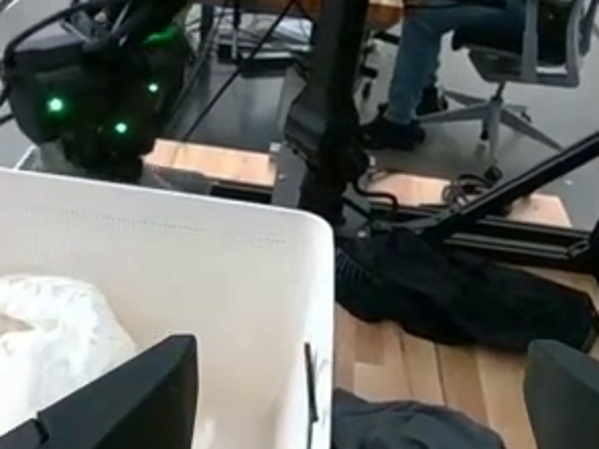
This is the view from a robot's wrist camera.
1. How far into the scene is the surface at x=33, y=216, counting from the camera? (in millimeters) Tell me briefly.
About 517 mm from the camera.
2. Out of the surface at x=181, y=313 and the surface at x=549, y=27, which is closer in? Answer in a sentence.
It's the surface at x=181, y=313.
3. distance camera the surface at x=84, y=147
(in millimeters) Tell me briefly.
566 mm or so.
4. How much greater is the camera distance to the surface at x=498, y=108 than to the surface at x=372, y=196? (in millimeters) Answer in a sentence.
The surface at x=498, y=108 is 2109 mm farther back.
5. how far apart the surface at x=549, y=27 and the surface at x=33, y=216
(in millimeters) Tell me briefly.
2396 mm or so.
6. Depth to the surface at x=3, y=374, please. (in millimeters) Tell me briefly.
Depth: 404 mm.
